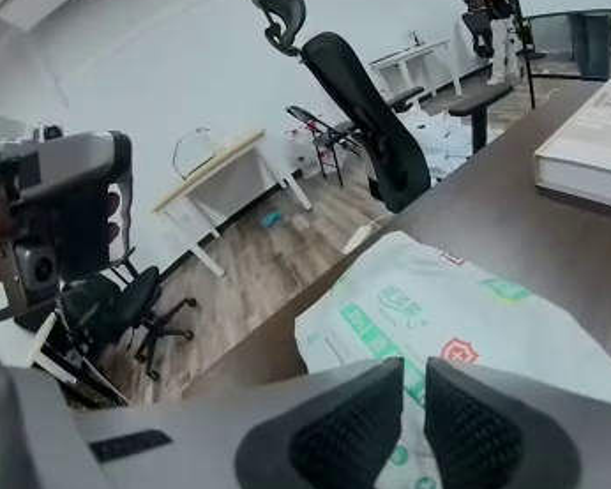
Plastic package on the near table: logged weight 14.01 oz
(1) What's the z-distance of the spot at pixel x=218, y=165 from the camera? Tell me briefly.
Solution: Somewhere near 2.00 metres.
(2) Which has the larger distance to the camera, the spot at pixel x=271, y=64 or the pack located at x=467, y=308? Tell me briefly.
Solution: The spot at pixel x=271, y=64 is the farther one.
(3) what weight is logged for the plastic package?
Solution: 14.01 oz
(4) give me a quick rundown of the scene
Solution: Tilted view of an office or lab room with desks, chairs and a wood-look floor. A printed plastic package lies on the near tabletop in front of the gripper jaws. Another device is at the left edge, and someone is standing in the background.
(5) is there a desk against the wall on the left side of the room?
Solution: Yes, there's a desk by the wall there.
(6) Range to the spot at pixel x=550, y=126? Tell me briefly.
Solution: It's roughly 0.23 metres from the lens.
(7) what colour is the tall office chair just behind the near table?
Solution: Black
